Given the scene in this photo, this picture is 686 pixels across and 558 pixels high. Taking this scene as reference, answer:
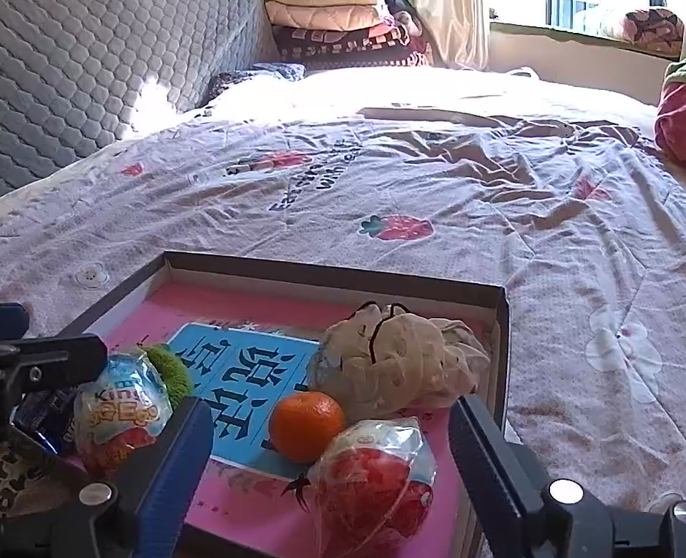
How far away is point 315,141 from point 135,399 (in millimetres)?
593

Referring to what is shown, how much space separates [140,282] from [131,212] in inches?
7.91

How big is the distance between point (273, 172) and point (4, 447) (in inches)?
19.08

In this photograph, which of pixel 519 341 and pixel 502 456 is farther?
pixel 519 341

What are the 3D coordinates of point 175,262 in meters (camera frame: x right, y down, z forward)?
(-0.155, -0.015, 0.398)

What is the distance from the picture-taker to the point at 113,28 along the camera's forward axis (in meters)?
0.90

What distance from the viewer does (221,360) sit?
0.986 ft

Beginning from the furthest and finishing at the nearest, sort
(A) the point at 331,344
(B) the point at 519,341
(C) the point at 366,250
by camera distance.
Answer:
1. (C) the point at 366,250
2. (B) the point at 519,341
3. (A) the point at 331,344

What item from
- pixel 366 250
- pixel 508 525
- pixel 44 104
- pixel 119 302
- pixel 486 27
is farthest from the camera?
pixel 486 27

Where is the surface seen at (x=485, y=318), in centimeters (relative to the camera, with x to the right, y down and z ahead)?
(10.3, 2.8, 31.2)

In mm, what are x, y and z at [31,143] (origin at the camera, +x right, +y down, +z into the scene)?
(-633, -280, 726)

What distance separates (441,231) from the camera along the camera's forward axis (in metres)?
0.46

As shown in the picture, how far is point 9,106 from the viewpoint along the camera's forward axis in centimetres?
66.0

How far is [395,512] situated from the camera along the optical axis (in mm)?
150

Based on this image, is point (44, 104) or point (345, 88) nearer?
point (44, 104)

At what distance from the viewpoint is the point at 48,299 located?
36.0cm

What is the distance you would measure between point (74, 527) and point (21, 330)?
17.5 centimetres

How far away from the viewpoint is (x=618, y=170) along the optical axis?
573 millimetres

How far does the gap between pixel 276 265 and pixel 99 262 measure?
199 mm

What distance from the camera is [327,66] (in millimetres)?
1781

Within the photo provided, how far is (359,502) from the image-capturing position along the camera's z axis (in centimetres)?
15.2

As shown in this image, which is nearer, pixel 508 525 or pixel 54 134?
pixel 508 525

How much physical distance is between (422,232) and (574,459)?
288 millimetres
